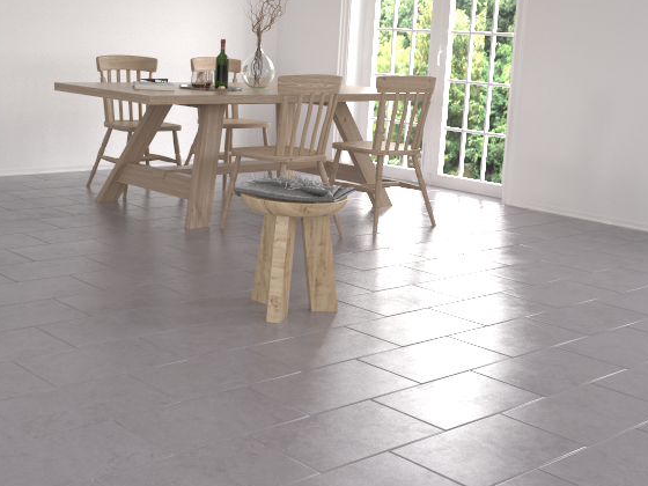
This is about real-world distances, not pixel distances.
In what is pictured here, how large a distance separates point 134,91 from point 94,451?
3.19m

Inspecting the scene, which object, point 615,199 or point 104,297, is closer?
point 104,297

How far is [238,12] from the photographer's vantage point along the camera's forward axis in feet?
27.5

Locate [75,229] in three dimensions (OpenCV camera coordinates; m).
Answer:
(-1.35, -0.07, 5.49)

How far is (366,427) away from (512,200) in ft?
14.5

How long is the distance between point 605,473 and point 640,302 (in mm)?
2018

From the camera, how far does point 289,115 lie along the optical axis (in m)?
7.11

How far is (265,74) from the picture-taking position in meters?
6.37

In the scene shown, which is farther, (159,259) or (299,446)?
(159,259)

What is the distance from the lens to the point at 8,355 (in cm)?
341

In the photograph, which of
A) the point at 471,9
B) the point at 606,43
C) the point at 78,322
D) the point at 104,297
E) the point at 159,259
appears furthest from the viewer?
the point at 471,9

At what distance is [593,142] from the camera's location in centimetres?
671

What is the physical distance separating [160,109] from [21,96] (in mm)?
1423

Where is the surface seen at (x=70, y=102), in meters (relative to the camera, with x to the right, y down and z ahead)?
(-1.88, -1.04, 7.42)

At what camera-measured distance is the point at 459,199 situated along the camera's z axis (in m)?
7.32

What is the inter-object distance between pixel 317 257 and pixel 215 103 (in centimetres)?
181

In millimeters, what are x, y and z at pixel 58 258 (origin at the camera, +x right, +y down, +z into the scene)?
(-1263, 76, 4817)

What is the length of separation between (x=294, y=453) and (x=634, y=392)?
1301mm

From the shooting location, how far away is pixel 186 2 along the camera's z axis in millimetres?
7986

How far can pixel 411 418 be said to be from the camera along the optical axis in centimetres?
313

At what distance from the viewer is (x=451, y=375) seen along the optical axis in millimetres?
3549

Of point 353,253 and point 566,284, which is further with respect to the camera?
point 353,253

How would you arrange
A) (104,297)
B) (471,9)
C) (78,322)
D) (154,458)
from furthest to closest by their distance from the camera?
(471,9), (104,297), (78,322), (154,458)
